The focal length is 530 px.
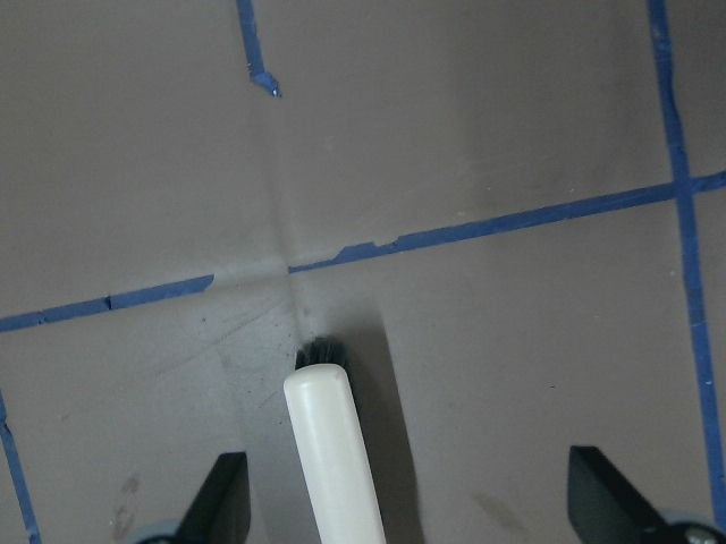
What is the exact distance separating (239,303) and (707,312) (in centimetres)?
31.7

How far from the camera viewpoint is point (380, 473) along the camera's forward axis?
1.255ft

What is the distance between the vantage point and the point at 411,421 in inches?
14.80

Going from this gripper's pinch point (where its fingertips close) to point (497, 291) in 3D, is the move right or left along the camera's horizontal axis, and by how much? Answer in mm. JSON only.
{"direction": "right", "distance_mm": 78}

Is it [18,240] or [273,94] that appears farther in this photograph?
[18,240]

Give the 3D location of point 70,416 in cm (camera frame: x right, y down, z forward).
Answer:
(-22.2, 10.9, 39.6)

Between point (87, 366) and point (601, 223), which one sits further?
point (87, 366)

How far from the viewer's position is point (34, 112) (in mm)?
373

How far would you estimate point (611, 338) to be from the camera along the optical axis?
357 millimetres

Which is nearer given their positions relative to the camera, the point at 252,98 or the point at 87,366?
the point at 252,98

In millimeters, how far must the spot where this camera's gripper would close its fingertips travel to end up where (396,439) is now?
227

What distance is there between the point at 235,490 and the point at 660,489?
0.348 metres

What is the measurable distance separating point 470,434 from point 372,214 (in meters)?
0.170

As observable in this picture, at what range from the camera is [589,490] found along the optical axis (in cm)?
13.1

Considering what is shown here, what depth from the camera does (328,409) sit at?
12.78 inches

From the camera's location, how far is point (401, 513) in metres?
0.385

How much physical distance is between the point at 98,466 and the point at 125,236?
17.8cm

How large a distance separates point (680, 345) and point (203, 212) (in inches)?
13.29

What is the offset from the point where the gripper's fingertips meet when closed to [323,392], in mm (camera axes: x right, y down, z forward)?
(-37, 17, 164)

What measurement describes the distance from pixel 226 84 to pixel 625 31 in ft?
0.863

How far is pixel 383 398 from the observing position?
0.376 metres

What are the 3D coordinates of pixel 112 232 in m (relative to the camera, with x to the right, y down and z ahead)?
(-0.181, -0.028, 0.377)

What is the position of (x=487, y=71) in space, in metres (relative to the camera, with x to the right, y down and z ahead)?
(0.080, -0.131, 0.345)

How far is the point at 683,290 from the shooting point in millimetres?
349

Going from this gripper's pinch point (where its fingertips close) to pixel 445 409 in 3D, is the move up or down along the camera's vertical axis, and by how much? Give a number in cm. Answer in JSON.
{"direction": "down", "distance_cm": 4.0}
